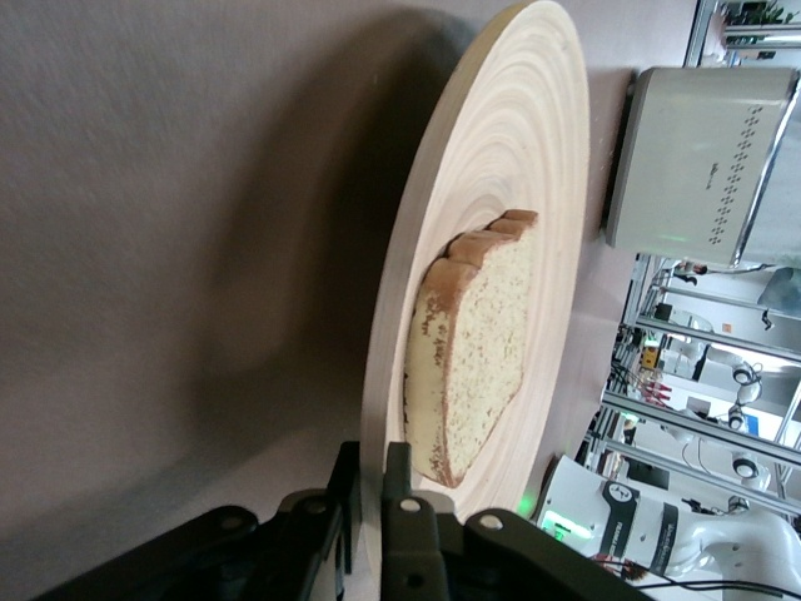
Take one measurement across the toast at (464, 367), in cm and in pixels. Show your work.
Physical size ≈ 11.5 cm
Edges: (454, 488), (476, 231)
Size in the image = sqrt((476 - 454)^2 + (488 - 231)^2) = 258 px
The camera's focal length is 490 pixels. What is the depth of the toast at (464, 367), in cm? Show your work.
Distance = focal length * physical size / size in the image = 490 * 11.5 / 258 = 21.8 cm
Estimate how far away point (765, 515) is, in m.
0.80
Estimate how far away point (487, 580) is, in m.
0.11
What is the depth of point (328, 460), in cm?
21.5
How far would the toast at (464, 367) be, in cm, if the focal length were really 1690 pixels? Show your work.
Distance = focal length * physical size / size in the image = 1690 * 11.5 / 258 = 75.3 cm
